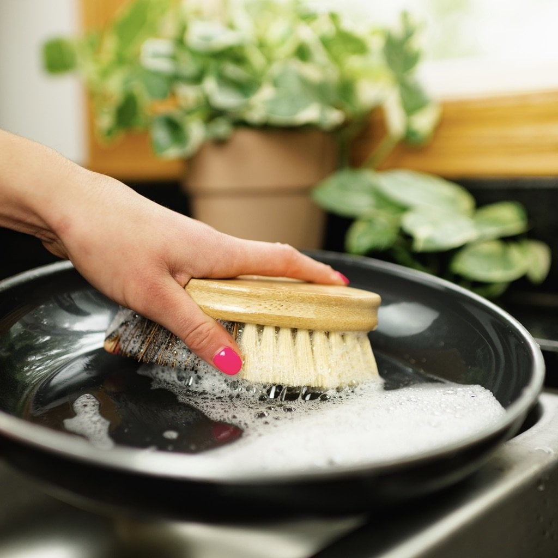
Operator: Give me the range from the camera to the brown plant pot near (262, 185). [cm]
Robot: 75.9
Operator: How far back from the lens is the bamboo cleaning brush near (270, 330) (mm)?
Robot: 424
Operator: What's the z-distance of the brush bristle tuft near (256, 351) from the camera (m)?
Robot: 0.424
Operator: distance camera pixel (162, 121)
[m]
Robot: 0.747
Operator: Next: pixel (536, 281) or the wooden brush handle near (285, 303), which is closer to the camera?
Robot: wooden brush handle near (285, 303)
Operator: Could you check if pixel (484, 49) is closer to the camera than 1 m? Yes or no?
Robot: yes
